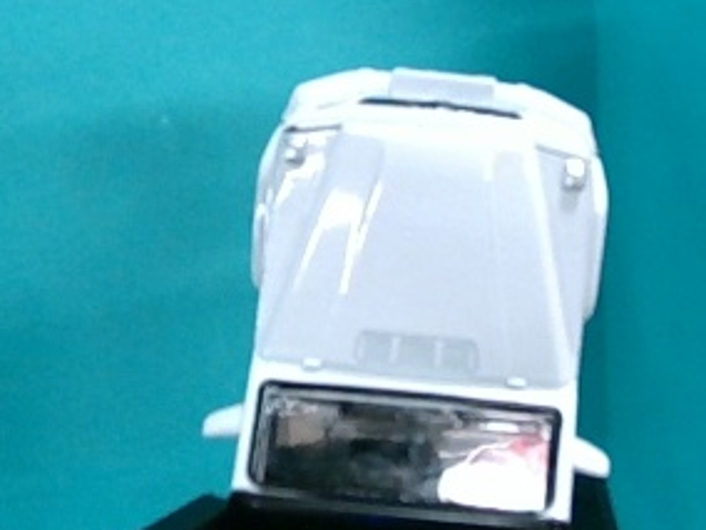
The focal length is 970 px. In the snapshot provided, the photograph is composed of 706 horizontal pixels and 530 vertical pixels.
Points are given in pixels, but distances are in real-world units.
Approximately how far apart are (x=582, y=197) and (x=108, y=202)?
143mm

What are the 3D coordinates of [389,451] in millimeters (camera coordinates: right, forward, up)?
(5, 134, -25)

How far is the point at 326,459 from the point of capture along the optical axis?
0.442 ft

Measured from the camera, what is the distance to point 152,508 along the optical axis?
28.9 centimetres

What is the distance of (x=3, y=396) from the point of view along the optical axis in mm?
268

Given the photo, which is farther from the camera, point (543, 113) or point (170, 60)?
point (170, 60)

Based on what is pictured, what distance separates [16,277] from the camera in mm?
254

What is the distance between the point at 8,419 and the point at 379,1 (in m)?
0.148

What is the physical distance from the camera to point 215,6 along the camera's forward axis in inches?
9.00

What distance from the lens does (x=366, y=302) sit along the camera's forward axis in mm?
137

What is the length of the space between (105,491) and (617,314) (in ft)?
0.493

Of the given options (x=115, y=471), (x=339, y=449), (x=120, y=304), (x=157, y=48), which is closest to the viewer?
(x=339, y=449)

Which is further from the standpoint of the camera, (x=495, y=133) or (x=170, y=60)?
(x=170, y=60)

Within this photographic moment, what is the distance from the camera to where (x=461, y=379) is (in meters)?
0.135

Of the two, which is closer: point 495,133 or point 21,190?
point 495,133

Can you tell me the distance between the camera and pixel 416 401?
0.443 feet

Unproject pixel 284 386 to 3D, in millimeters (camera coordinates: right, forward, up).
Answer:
(-9, 138, -16)

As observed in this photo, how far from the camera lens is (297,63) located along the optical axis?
0.775ft

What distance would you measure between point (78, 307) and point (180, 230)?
34 mm

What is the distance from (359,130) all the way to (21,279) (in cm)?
14.5

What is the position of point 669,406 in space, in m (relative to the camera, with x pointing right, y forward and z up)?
(0.079, 0.238, -0.035)

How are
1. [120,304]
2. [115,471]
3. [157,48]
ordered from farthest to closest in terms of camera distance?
[115,471] > [120,304] > [157,48]

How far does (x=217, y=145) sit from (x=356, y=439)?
126 mm
